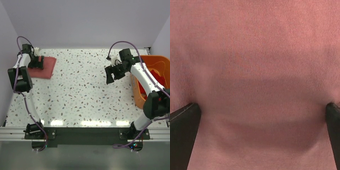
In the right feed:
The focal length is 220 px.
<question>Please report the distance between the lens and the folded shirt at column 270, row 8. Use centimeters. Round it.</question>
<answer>approx. 12 cm</answer>
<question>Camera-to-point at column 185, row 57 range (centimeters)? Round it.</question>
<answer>approx. 14 cm</answer>
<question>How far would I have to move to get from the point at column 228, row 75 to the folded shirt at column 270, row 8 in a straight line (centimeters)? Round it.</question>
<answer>approx. 5 cm</answer>
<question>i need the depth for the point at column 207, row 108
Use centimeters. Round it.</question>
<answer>approx. 15 cm</answer>
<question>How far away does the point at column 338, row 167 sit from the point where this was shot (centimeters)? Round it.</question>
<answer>approx. 12 cm</answer>
